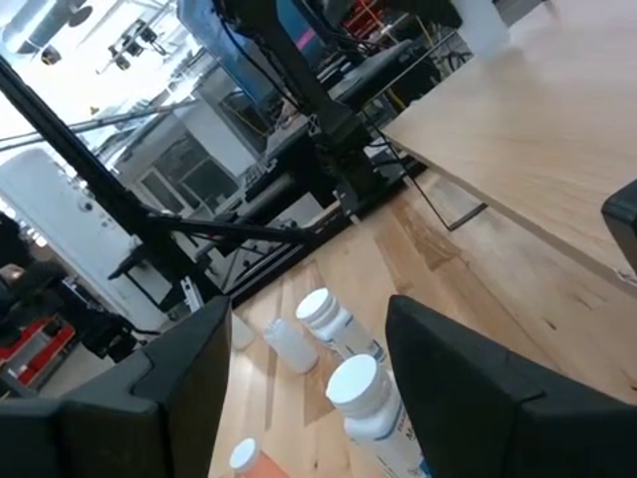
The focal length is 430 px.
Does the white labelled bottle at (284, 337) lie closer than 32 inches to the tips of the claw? Yes
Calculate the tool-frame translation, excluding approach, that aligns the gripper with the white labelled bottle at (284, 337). 0.2 inches right, 8.2 inches down
